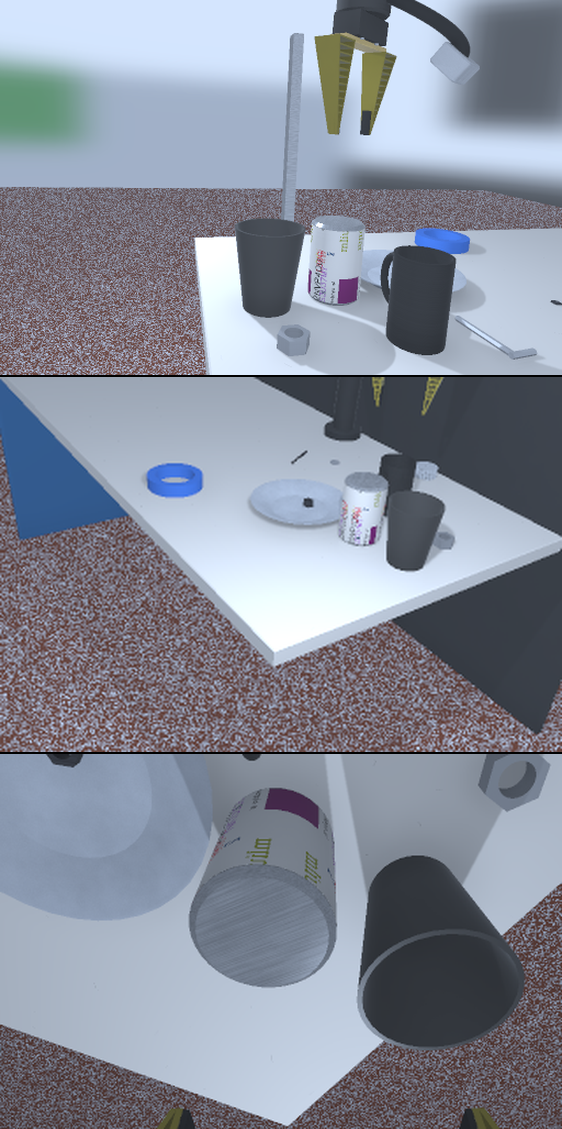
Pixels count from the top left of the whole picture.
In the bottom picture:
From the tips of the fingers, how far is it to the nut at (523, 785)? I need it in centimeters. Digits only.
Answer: 25.3
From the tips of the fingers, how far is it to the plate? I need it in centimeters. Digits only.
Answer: 28.3
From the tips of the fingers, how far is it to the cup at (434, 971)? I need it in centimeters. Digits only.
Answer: 22.2
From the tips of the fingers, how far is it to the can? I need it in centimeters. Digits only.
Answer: 12.3
